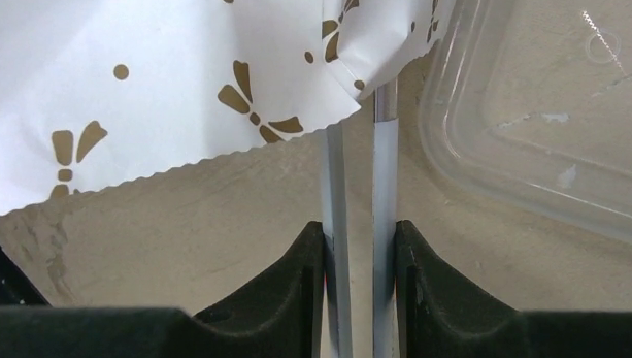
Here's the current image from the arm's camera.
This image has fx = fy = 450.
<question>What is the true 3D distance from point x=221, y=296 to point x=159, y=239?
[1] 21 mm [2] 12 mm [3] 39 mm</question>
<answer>[3] 39 mm</answer>
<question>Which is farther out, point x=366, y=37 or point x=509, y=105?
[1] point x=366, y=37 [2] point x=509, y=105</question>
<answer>[2] point x=509, y=105</answer>
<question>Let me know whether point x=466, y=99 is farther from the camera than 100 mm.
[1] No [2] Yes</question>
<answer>[2] Yes</answer>
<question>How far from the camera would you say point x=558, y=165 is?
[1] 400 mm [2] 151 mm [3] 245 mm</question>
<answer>[2] 151 mm</answer>
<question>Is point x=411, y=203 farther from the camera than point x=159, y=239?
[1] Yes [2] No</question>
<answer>[2] No</answer>
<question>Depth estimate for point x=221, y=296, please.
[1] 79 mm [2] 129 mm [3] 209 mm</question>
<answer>[3] 209 mm</answer>
